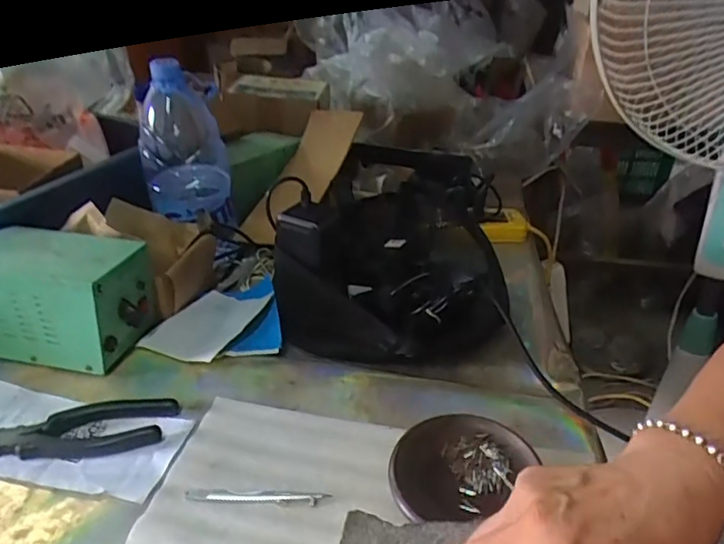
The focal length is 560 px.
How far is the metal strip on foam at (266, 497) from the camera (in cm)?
41.6
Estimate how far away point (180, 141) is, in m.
0.64
